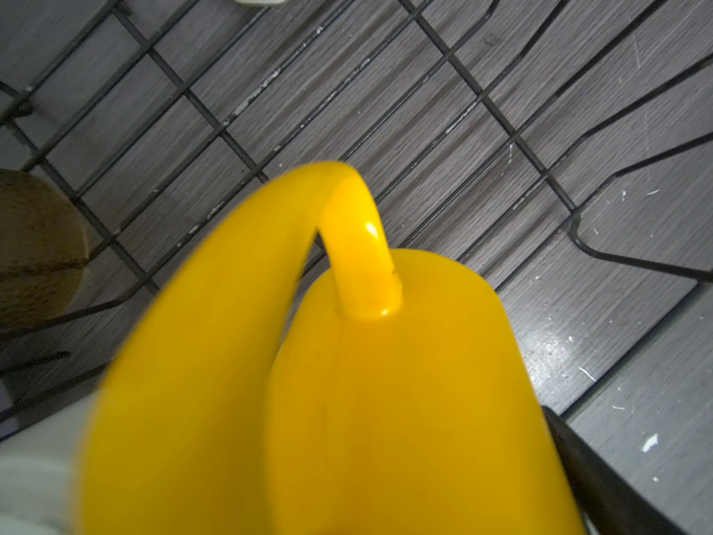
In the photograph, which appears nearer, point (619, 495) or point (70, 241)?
point (619, 495)

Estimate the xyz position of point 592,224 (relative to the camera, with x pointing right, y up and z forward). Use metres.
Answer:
(0.140, 0.024, 0.160)

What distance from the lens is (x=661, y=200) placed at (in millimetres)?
153

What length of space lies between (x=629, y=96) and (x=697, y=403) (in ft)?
0.595

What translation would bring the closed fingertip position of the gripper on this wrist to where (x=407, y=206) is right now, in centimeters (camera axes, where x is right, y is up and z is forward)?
(1.9, 8.1, 7.5)

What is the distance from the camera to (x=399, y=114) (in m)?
0.165

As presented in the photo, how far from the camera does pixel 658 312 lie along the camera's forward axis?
0.160 m

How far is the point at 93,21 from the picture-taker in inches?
7.07

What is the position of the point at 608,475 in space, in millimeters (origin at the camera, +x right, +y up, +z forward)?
(53, -40, 57)

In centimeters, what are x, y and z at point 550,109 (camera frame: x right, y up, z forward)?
(11.2, 8.5, 15.6)

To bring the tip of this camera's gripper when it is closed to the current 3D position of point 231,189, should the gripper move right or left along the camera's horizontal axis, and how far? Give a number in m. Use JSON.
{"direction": "left", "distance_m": 0.081}

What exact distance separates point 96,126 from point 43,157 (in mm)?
33

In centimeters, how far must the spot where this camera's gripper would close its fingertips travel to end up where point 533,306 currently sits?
12.3

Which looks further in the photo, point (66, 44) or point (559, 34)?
point (66, 44)

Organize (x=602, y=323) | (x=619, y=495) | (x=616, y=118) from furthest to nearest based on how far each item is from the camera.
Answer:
1. (x=602, y=323)
2. (x=616, y=118)
3. (x=619, y=495)

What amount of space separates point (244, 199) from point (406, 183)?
3.68 inches

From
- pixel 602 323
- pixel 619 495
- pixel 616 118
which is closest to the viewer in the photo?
pixel 619 495

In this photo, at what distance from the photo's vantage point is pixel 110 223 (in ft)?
0.623

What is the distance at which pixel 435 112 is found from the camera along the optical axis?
6.41 inches

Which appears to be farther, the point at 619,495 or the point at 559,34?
the point at 559,34

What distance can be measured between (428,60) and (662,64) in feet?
0.452

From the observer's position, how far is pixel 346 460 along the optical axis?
0.060 meters

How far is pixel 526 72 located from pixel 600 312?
0.140 metres

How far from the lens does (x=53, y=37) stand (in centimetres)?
18.4

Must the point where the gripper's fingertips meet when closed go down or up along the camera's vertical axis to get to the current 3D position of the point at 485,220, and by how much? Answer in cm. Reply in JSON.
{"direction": "up", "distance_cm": 7.4}

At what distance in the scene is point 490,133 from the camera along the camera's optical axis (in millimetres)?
160

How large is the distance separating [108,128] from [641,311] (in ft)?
1.076
